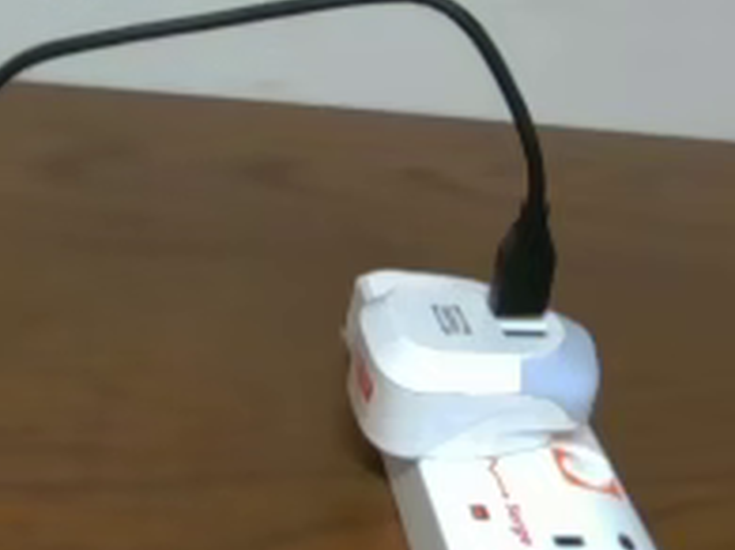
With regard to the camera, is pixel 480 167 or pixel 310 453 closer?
pixel 310 453

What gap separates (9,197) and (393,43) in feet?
0.73

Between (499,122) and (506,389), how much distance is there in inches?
12.58

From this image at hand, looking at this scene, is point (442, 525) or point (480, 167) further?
point (480, 167)

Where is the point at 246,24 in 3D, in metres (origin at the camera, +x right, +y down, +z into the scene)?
(-0.061, -0.124, 0.605)

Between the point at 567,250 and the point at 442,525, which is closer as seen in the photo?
the point at 442,525

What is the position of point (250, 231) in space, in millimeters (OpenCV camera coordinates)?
(-49, -18, 501)

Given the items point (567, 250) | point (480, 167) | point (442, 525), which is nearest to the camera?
point (442, 525)

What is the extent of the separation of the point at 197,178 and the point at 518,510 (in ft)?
0.81

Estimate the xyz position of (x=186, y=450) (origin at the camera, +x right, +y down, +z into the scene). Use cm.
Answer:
(-5.7, 5.4, 37.5)

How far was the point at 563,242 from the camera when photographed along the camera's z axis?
1.781 feet

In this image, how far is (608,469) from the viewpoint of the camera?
0.38m

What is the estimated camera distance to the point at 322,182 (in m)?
0.55

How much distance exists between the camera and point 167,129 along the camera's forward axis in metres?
0.57

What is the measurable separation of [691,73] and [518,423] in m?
0.36

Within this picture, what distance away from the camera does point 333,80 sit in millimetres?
626

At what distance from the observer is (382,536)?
36.0 cm

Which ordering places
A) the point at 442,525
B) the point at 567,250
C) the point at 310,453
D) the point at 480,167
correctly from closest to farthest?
1. the point at 442,525
2. the point at 310,453
3. the point at 567,250
4. the point at 480,167

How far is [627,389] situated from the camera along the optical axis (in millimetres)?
453

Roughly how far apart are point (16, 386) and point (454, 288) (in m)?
0.14

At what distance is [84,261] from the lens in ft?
1.50

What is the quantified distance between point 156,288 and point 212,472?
104 mm

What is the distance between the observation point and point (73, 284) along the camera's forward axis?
17.49 inches
